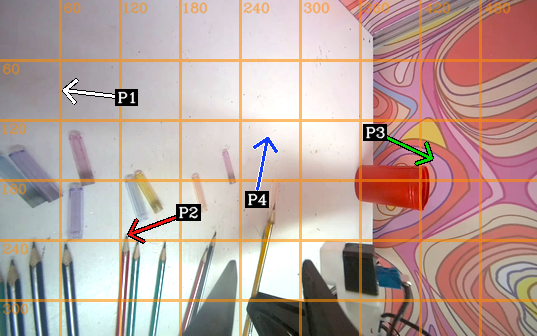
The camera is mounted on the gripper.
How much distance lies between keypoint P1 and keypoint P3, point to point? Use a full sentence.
In the real scene, keypoint P1 and keypoint P3 are separated by 775 millimetres, point to point.
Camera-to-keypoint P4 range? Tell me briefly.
From the lens, keypoint P4 is about 340 millimetres away.
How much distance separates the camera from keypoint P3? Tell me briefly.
Measured from the camera, keypoint P3 is 554 millimetres away.
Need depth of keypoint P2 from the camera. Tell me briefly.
Measured from the camera, keypoint P2 is 212 millimetres away.
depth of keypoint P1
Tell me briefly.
The scene depth at keypoint P1 is 180 millimetres.
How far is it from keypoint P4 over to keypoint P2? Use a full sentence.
Going straight from keypoint P4 to keypoint P2 covers 233 millimetres.
